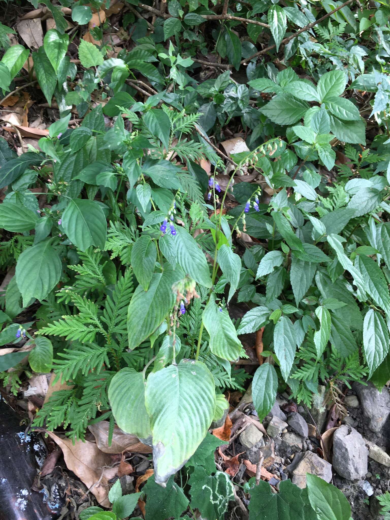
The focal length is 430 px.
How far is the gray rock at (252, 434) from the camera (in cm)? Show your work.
Edges: (257, 428), (242, 445)
Real span ≈ 3.0 cm
Span in the image = √((257 − 242)² + (445 − 428)²) = 23 px
Distance from the camera = focal length × real span ÷ span in the image = 430 × 3.0 ÷ 23 = 56.1 cm
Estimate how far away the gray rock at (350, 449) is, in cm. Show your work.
Edges: (350, 427), (349, 480)
Real span ≈ 7.1 cm
Span in the image = √((350 − 349)² + (480 − 427)²) = 53 px
Distance from the camera = focal length × real span ÷ span in the image = 430 × 7.1 ÷ 53 = 57.6 cm
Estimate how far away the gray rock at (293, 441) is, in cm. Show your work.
Edges: (282, 437), (302, 442)
Real span ≈ 2.9 cm
Span in the image = √((302 − 282)² + (442 − 437)²) = 21 px
Distance from the camera = focal length × real span ÷ span in the image = 430 × 2.9 ÷ 21 = 59.4 cm
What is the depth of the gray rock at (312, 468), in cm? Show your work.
Edges: (289, 469), (331, 469)
Real span ≈ 5.4 cm
Span in the image = 331 − 289 = 42 px
Distance from the camera = focal length × real span ÷ span in the image = 430 × 5.4 ÷ 42 = 55.3 cm
